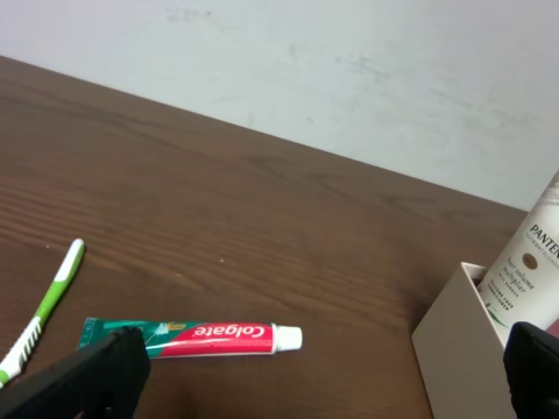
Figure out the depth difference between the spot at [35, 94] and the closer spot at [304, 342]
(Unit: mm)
Around 225 millimetres deeper.
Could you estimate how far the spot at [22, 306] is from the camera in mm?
The spot at [22, 306] sits about 270 millimetres away.
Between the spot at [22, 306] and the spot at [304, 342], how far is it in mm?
Roughly 197 millimetres in a straight line.
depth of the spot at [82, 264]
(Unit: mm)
310 millimetres from the camera.
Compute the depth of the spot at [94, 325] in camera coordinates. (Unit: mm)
Roughly 262 millimetres from the viewpoint.
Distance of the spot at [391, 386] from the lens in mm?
About 280 millimetres from the camera.
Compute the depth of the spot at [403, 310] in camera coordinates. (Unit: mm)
Its depth is about 353 millimetres.
